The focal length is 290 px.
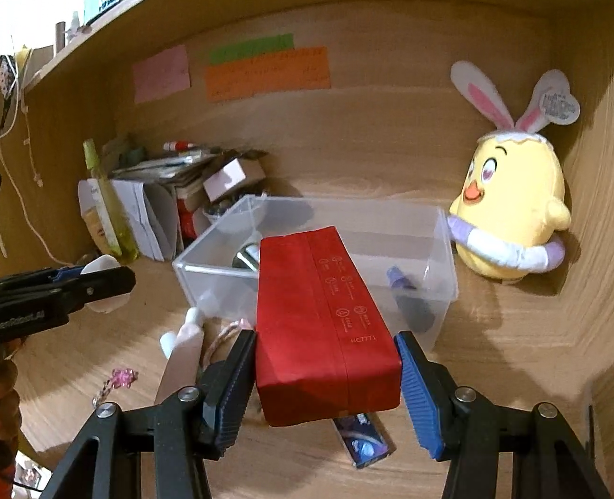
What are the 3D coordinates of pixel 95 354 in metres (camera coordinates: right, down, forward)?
(-0.258, 0.121, 0.269)

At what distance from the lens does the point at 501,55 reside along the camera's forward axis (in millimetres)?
260

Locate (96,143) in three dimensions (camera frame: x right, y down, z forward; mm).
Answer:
(-434, -224, 461)

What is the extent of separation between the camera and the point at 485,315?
263 mm

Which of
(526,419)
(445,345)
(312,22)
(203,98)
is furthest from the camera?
(203,98)

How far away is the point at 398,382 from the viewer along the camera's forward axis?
0.312 feet

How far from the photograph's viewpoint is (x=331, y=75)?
359 mm

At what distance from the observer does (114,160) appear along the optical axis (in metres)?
0.446

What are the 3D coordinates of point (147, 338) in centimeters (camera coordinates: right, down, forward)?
(-18.4, 9.8, 29.0)

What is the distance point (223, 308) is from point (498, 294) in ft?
1.016

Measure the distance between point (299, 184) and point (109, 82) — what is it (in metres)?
0.488

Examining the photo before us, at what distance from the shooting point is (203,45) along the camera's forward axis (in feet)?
1.222

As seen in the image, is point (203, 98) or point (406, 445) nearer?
point (406, 445)

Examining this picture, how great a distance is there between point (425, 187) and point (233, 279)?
0.307 m

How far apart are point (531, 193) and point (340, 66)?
0.292 metres

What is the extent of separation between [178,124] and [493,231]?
1.701 ft

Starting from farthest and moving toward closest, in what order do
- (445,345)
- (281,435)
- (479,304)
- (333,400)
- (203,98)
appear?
1. (203,98)
2. (479,304)
3. (445,345)
4. (281,435)
5. (333,400)

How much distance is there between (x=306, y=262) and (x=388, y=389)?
3.30 inches

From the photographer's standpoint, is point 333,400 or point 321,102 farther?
point 321,102

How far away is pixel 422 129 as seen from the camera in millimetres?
362

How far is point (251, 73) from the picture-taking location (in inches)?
15.20

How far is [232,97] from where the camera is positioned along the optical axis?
0.415m
